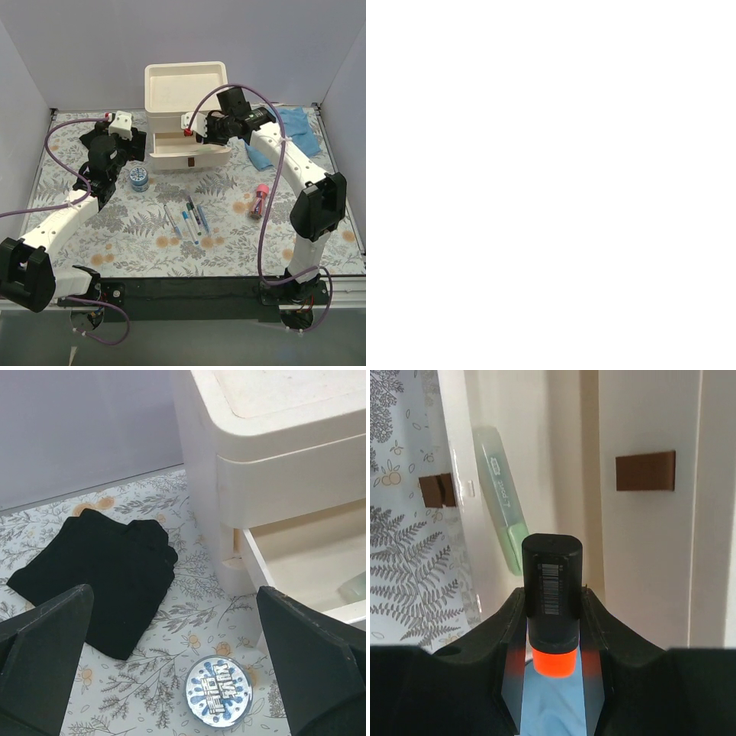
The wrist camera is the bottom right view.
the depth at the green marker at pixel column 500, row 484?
~22.9 centimetres
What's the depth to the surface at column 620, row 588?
~20.8 centimetres
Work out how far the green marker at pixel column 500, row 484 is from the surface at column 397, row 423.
~12.9 centimetres
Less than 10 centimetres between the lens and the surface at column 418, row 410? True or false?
false
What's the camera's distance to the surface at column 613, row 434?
~18.5 centimetres
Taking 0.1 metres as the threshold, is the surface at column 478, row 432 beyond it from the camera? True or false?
true
